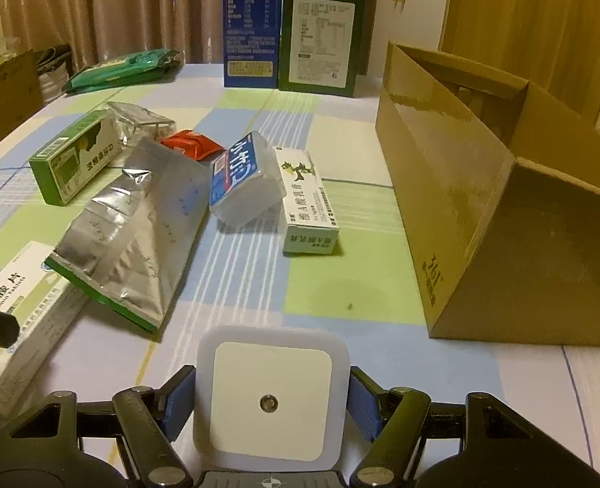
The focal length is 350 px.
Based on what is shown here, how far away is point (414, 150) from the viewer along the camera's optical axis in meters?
0.286

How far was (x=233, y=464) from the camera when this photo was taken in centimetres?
10.8

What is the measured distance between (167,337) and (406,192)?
0.231 meters

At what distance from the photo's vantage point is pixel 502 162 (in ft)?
0.478

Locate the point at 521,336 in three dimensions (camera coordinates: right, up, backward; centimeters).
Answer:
(16.0, -6.0, -21.3)

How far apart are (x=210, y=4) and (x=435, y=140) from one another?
143.7cm

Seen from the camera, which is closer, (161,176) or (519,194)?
(519,194)

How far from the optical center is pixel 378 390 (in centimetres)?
10.3

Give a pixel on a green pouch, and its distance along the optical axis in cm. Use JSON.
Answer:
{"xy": [124, 68], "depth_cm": 55.9}

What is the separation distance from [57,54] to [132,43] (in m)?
0.351

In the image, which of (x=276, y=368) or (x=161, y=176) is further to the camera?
(x=161, y=176)

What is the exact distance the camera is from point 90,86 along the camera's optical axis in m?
0.565

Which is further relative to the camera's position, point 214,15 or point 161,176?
point 214,15

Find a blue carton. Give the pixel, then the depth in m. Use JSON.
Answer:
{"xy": [250, 21], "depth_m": 0.490}

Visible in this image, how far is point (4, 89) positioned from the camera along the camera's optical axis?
0.841 meters

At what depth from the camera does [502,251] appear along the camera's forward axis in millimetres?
168

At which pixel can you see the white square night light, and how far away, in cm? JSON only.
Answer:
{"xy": [272, 399], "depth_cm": 11.8}

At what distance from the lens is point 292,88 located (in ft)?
1.843

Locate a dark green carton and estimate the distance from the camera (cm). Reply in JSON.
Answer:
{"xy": [322, 37], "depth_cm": 50.0}

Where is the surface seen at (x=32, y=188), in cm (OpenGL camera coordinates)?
(-30.5, 7.6, -32.5)

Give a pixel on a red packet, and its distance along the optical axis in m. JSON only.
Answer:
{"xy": [189, 144], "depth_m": 0.360}

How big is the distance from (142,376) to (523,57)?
2.982ft

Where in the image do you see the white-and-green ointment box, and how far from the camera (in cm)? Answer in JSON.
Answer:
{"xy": [308, 202], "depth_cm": 27.6}
